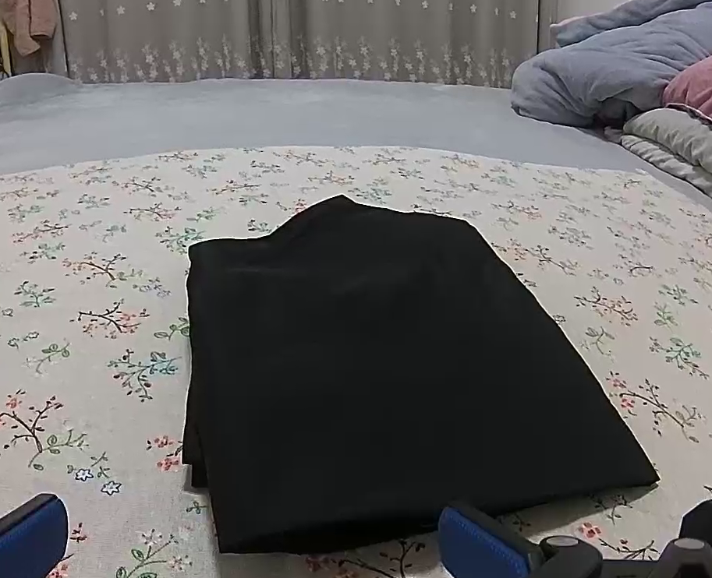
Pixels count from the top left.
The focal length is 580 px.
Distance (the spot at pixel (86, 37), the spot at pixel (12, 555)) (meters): 2.528
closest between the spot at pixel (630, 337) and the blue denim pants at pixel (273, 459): no blue denim pants in view
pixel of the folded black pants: (373, 374)
